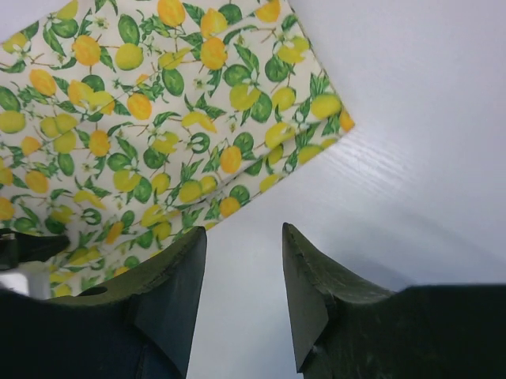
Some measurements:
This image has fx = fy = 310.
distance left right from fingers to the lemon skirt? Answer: Left: 3.1 in.
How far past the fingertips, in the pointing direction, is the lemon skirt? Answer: 5.5 in.
